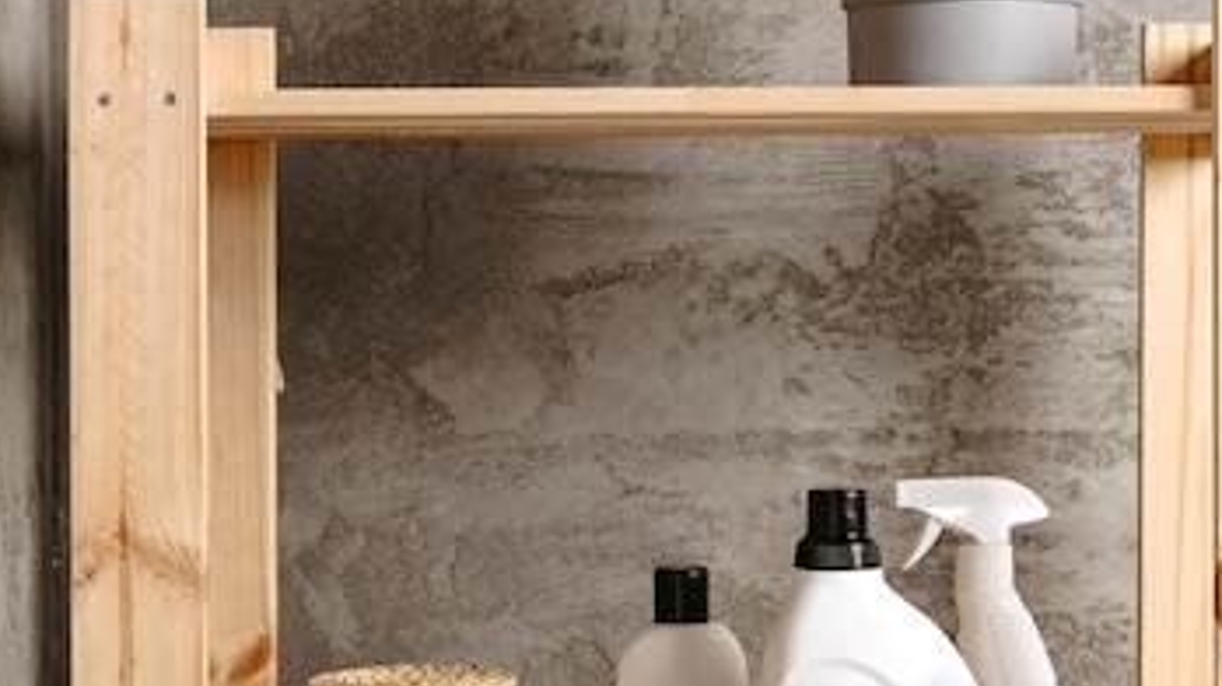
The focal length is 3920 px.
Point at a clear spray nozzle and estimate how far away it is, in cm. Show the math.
Location: (968, 509)
Edges: (901, 509), (1045, 505)
Apparent span = sqrt((1045 - 901)^2 + (509 - 505)^2) = 144 px
True span: about 7.4 cm
Distance = focal length * true span / apparent span = 3920 * 7.4 / 144 = 201.4 cm
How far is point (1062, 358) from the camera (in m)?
2.233
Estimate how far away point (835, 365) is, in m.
2.236
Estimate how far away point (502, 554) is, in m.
2.242
